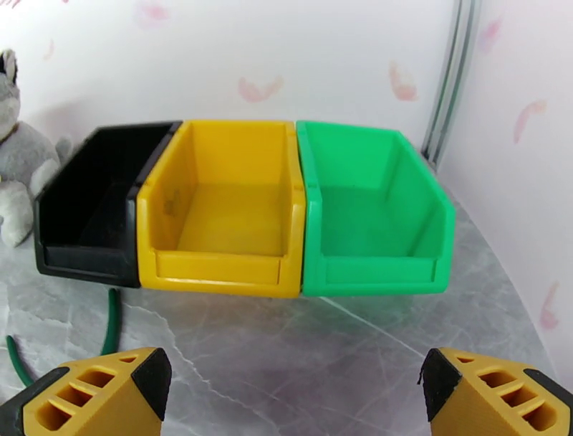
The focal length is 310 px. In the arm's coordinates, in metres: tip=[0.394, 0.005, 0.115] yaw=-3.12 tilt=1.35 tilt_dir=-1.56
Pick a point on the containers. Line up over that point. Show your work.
Containers: pixel (237, 208)
Where the gripper would land: (284, 426)
Error right in the image ≈ -0.053 m
Error up in the image ≈ 0.211 m
Image right, in the arm's axes = (cos(yaw), sin(yaw)) = (cos(-3.12), sin(-3.12)) = (-1.000, -0.022)
Image up, in the arm's axes = (-sin(yaw), cos(yaw)) = (0.022, -1.000)
Move = error right × image right + error up × image up = -0.053 × (-1.000, -0.022) + 0.211 × (0.022, -1.000) = (0.058, -0.210) m
Goal = tip + move = (0.394, 0.005) + (0.058, -0.210) = (0.452, -0.205) m
Length of the move = √(0.058² + (-0.210)²) = 0.218 m
Lined up before moving (within 0.02 m)? 0.218 ≥ 0.02, so no
